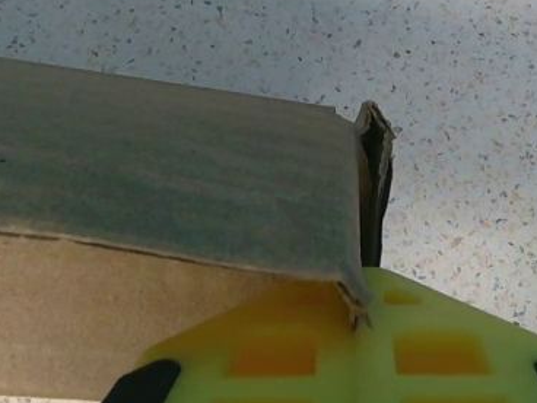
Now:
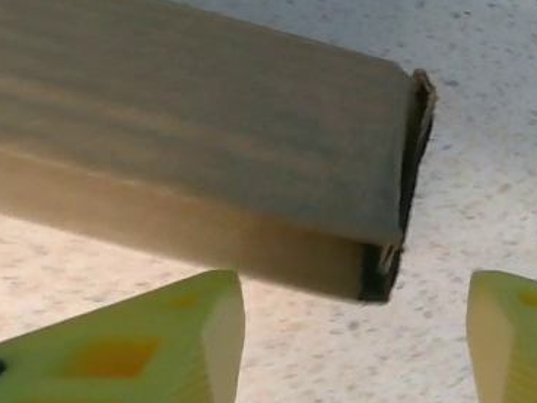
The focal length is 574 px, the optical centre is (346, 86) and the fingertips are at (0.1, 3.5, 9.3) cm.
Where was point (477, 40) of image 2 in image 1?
[420, 80]
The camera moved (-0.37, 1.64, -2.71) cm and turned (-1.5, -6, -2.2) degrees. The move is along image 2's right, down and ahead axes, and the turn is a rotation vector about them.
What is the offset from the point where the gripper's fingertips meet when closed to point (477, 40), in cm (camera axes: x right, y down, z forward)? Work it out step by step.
In image 1: (420, 80)
Lens distortion: small
Corrected for the turn = (420, 80) rotated by (1.5, 6, 2.2) degrees = (483, 69)
Shift in y = 69 − 40 = 29 px
Pixels from centre = 69 − 86 = -17 px
Depth = (focal length × move down − pixels from centre × move ahead) ÷ shift = (574 × 1.64 − (-17) × (-2.71)) ÷ 29 = (941.36 − 46.07) ÷ 29 = 895.29 ÷ 29 = 30.9 cm
Right of the camera = (x − centre x) × depth ÷ focal length = (477 − 346) × 30.9 ÷ 574 = 7.1 cm
Down from the camera = (y − centre y) × depth ÷ focal length = (40 − 86) × 30.9 ÷ 574 = -2.5 cm
From the fingertips = (right, down, depth) − fingertips = (7.1, -2.5, 30.9) − (0.1, 3.5, 9.3) = (7.0, -6.0, 21.6) cm
Between the fingers? no
